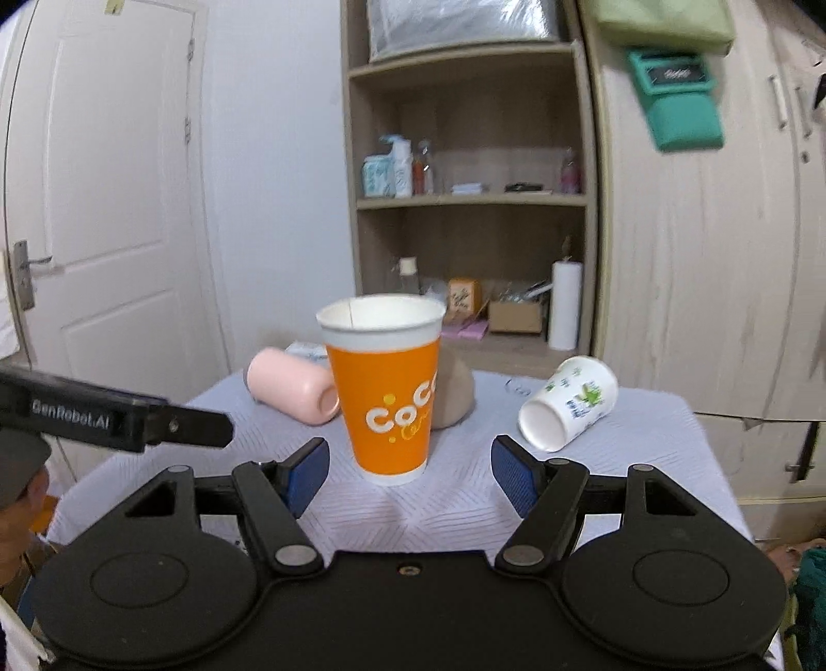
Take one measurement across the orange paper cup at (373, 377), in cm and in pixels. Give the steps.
Actual size ≈ 13.9 cm
Edges: (362, 470), (383, 294)
Size in pixels = √((383 - 362)² + (470 - 294)²) = 177 px
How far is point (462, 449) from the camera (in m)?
0.33
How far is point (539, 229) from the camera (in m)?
0.87
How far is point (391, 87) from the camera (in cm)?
72.4
